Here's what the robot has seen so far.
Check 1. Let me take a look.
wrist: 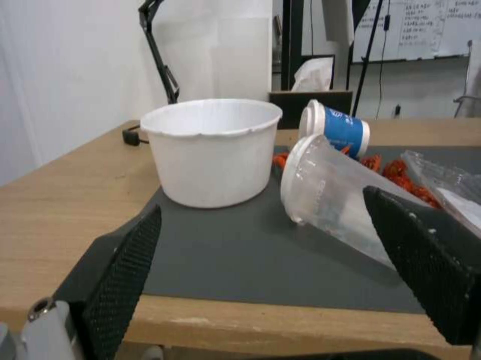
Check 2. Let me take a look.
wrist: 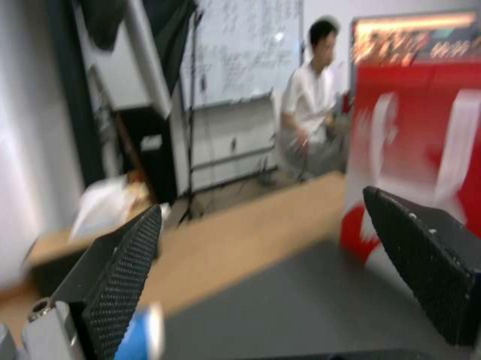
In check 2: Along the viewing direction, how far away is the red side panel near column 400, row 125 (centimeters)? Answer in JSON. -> {"value_cm": 36.4}
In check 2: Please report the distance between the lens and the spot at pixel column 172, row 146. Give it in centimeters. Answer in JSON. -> {"value_cm": 263.9}
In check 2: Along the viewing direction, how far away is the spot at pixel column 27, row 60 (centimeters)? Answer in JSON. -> {"value_cm": 55.7}
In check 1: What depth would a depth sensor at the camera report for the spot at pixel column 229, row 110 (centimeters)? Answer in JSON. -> {"value_cm": 50.4}
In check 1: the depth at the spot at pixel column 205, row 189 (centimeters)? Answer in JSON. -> {"value_cm": 33.9}
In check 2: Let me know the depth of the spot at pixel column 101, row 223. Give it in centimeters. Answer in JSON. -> {"value_cm": 50.4}
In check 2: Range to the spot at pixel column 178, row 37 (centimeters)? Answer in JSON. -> {"value_cm": 106.4}
